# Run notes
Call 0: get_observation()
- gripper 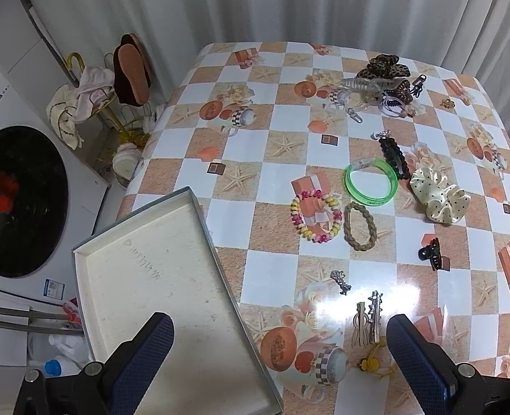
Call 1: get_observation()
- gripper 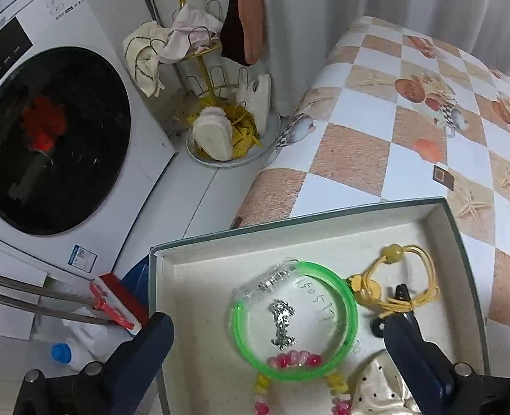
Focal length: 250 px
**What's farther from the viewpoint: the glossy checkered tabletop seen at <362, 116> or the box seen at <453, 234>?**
the glossy checkered tabletop

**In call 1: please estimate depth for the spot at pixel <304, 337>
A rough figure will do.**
about 15cm

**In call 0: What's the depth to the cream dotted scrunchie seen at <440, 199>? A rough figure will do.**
about 27cm

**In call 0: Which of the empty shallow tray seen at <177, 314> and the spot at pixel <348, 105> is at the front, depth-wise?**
the empty shallow tray seen at <177, 314>

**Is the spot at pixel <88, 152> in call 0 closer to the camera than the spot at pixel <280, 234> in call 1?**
no

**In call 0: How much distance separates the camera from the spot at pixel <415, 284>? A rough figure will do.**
about 26cm

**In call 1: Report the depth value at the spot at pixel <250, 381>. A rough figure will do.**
about 14cm

